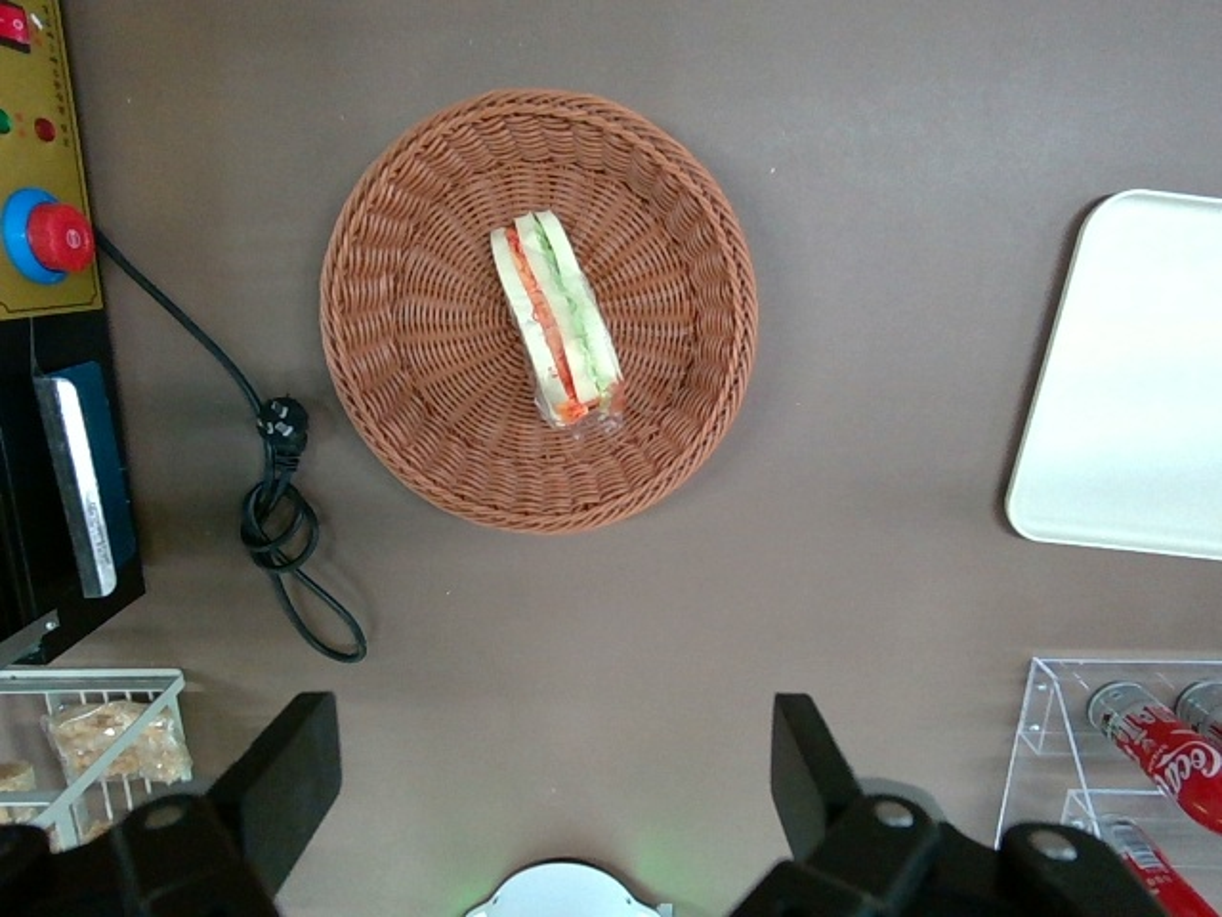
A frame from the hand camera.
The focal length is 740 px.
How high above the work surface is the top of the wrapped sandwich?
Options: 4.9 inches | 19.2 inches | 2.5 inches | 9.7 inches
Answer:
4.9 inches
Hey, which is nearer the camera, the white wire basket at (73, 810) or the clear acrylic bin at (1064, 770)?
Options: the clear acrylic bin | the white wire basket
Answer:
the white wire basket
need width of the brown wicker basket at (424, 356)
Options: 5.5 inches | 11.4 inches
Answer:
11.4 inches
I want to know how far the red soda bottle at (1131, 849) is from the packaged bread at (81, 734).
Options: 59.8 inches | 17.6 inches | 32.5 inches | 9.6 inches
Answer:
32.5 inches
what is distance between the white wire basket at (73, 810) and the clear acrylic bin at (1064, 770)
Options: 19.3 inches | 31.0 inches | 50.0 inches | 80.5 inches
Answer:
31.0 inches
